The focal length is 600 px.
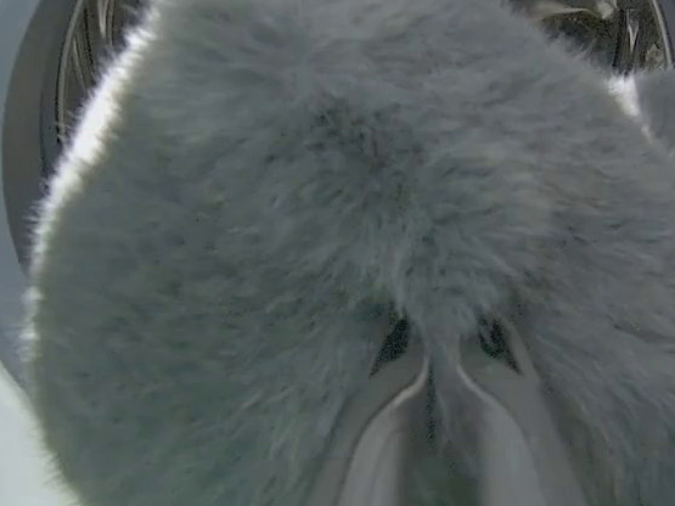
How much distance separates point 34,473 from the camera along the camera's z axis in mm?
286

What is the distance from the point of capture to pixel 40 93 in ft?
0.74

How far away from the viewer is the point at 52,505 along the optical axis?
295 mm

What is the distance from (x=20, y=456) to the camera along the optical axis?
28.1cm

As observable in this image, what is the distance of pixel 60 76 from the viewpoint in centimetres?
23.4
